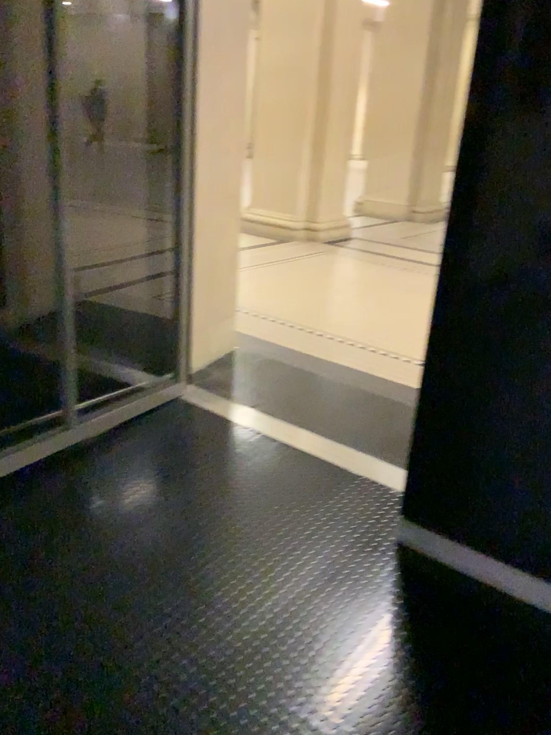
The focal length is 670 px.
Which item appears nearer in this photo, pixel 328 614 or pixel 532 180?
pixel 532 180

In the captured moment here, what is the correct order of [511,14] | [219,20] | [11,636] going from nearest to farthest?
[511,14]
[11,636]
[219,20]

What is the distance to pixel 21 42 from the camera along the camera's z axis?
2238 millimetres

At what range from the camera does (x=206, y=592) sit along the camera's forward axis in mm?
2077

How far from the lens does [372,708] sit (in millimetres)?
1713

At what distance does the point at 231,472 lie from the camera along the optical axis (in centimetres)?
270

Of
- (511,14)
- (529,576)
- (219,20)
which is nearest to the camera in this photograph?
(511,14)

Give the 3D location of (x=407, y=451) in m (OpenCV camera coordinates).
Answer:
(0.45, 0.28, 2.28)

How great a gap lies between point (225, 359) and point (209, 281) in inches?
19.4

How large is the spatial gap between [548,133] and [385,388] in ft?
6.46

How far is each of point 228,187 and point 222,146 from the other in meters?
0.21

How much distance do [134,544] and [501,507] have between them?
1200 mm

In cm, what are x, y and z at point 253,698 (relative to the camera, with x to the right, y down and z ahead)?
(-6, 85, 173)

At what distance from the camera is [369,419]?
10.5 ft

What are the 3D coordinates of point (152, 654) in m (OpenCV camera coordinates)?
(-0.34, 0.79, 1.86)

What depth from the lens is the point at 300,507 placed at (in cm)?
249

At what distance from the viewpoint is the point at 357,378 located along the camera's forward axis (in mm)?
3642

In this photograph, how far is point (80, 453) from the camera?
9.20 feet

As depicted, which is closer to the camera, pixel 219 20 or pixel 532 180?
pixel 532 180

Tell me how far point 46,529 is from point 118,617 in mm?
503

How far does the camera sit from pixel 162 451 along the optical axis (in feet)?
9.30

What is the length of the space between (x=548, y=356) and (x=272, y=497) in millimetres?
1165

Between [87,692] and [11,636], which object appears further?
[11,636]
